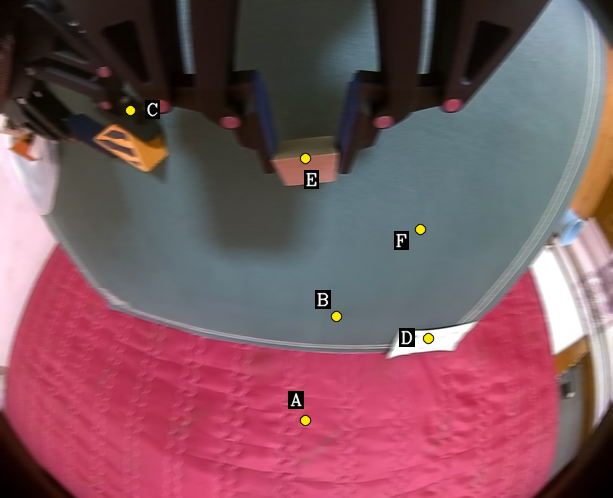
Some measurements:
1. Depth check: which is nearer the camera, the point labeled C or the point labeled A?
The point labeled C
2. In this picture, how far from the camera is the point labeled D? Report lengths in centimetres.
32.7 cm
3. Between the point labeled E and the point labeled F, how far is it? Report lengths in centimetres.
13.1 cm
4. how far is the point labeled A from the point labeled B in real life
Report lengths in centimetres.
21.9 cm
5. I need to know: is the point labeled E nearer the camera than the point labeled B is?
Yes
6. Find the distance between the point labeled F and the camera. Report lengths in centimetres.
18.5 cm
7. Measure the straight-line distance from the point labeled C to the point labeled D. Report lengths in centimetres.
46.7 cm
